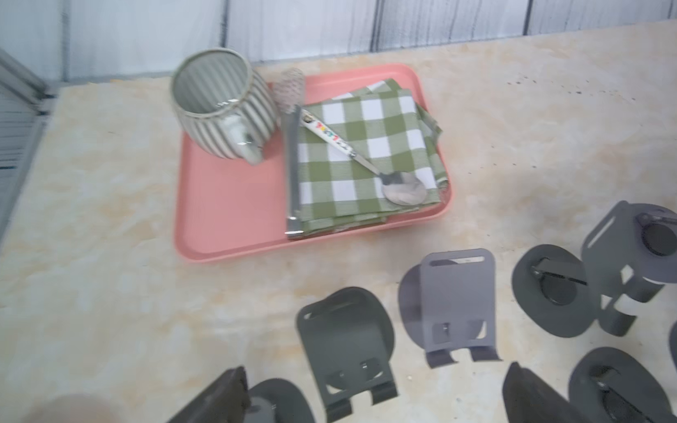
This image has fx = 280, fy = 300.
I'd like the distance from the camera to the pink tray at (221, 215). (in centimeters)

Approximately 32.0 centimeters.

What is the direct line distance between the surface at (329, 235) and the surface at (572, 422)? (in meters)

Approximately 0.234 meters.

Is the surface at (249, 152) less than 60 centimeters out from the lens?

Yes.

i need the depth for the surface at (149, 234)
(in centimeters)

Approximately 32.3 centimeters.

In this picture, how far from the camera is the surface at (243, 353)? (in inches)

Approximately 10.4 inches.

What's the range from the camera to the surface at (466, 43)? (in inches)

Approximately 15.8 inches.

